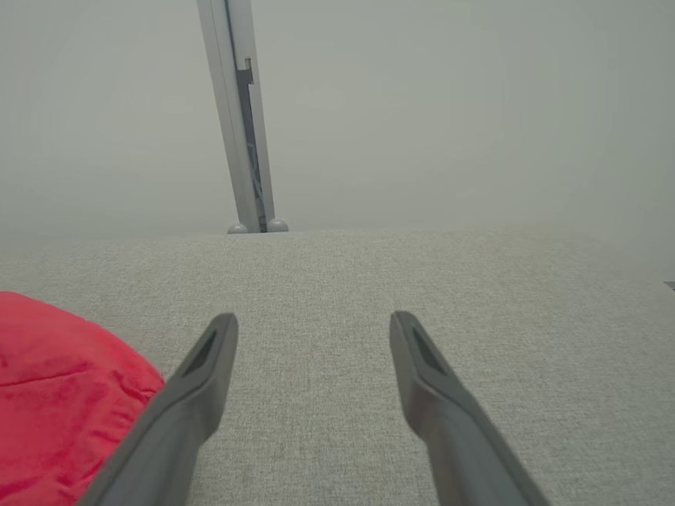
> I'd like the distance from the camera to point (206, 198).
68 cm
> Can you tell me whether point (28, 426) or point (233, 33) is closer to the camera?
point (28, 426)
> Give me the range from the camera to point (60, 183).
64 cm
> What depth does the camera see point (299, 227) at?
73 cm
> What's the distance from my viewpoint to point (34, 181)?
64 cm
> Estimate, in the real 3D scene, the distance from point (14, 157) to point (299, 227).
50 cm
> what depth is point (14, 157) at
62 cm
